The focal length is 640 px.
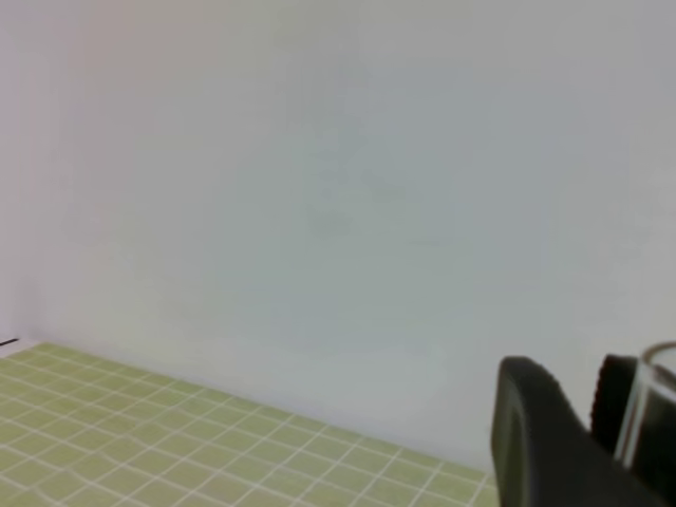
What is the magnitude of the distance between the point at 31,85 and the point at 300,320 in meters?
0.515

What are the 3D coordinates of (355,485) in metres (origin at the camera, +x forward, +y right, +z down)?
(0.644, 0.029, 0.214)

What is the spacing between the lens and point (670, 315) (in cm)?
55.8

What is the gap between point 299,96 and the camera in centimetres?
69.1

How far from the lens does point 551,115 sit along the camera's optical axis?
56.8cm

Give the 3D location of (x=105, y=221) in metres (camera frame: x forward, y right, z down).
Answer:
(0.890, -0.305, -0.069)

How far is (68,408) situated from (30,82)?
1.489 ft

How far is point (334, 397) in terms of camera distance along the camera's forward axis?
0.763 m

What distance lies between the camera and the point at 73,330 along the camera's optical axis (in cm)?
97.7

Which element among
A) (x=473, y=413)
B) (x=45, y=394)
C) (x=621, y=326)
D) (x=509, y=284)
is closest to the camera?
(x=621, y=326)

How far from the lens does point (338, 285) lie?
2.382 ft

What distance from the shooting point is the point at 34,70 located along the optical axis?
35.07 inches

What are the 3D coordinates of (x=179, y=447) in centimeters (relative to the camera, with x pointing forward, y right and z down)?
(70.6, -16.1, 19.3)

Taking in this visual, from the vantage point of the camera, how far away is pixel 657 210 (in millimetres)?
544

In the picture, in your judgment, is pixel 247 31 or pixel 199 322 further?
pixel 199 322

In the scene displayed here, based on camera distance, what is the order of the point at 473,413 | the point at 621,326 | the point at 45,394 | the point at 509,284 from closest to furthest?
1. the point at 621,326
2. the point at 509,284
3. the point at 473,413
4. the point at 45,394

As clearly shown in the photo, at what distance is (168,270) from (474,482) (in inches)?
18.19

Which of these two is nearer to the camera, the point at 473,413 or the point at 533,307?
the point at 533,307

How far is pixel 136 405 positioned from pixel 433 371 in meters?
0.374

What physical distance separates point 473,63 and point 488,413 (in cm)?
34.7

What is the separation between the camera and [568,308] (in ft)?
1.969

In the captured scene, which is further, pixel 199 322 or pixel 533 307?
pixel 199 322

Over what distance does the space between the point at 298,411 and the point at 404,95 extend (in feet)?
1.299
